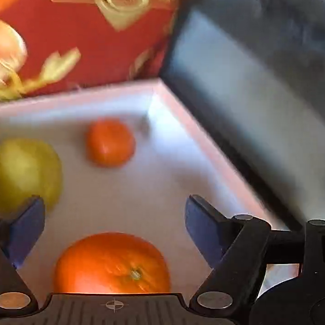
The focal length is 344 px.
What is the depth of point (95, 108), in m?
0.303
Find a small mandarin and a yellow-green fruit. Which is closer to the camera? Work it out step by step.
Small mandarin: pixel (110, 142), depth ≈ 30.2 cm
Yellow-green fruit: pixel (25, 174), depth ≈ 23.1 cm
Compare the depths: 23.1 < 30.2
Answer: yellow-green fruit
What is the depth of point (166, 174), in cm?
33.1
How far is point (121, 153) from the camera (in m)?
0.306
